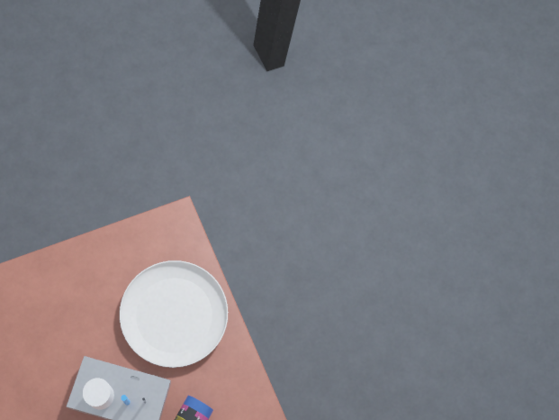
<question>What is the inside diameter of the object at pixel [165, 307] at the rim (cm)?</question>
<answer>roughly 17.3 centimeters</answer>
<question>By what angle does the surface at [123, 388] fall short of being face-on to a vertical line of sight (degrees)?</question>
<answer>roughly 0 deg</answer>
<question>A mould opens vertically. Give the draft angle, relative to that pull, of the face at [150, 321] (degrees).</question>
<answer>roughly 90 deg</answer>
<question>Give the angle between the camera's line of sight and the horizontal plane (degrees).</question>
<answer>roughly 66 deg</answer>
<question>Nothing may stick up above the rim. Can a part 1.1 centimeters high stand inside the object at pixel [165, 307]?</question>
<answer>yep</answer>
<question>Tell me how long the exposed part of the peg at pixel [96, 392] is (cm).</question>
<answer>roughly 5.3 centimeters</answer>
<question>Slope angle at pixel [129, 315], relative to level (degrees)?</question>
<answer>roughly 24 deg</answer>
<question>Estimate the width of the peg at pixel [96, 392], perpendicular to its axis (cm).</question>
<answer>roughly 3.9 centimeters</answer>
